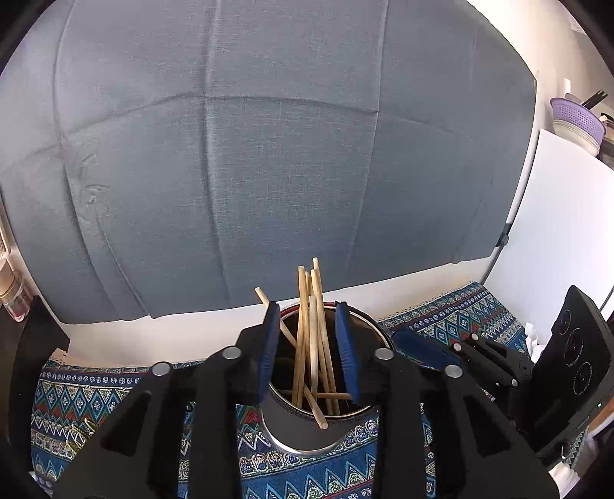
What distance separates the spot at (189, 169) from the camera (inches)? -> 8.9 in
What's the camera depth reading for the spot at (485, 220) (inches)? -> 19.2 in
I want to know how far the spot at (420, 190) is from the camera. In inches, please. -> 13.9 in
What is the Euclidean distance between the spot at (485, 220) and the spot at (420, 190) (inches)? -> 12.4 in
